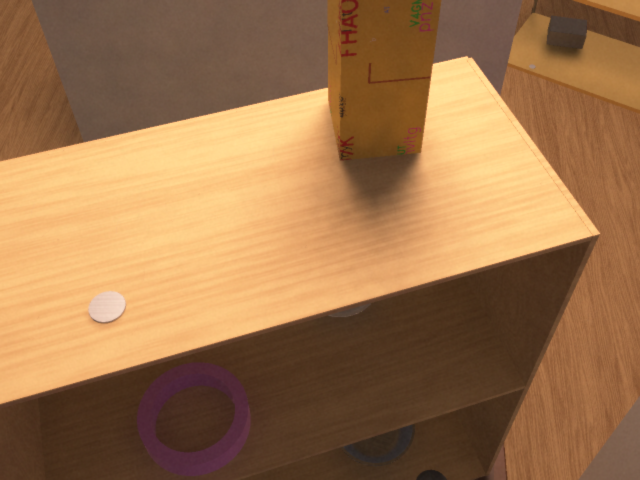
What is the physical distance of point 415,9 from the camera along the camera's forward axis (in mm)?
461

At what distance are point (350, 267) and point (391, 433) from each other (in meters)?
0.463

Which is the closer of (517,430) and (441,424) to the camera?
(441,424)

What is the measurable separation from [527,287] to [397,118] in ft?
0.675

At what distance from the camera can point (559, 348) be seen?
175.8cm

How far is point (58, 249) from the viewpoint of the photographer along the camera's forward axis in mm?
511

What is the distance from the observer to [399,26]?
470 millimetres

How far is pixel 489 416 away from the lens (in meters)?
0.807

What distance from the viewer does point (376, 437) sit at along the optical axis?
2.941ft

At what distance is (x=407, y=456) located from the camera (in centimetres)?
88.5

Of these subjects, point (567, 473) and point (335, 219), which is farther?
point (567, 473)

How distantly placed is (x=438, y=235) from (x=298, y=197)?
106mm

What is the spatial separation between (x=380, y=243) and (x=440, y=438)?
1.541 ft

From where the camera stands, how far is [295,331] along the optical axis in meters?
0.732

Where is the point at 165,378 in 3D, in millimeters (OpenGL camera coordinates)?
(-143, -128, -674)

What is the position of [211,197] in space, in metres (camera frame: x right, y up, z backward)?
(-0.080, 0.031, -0.539)
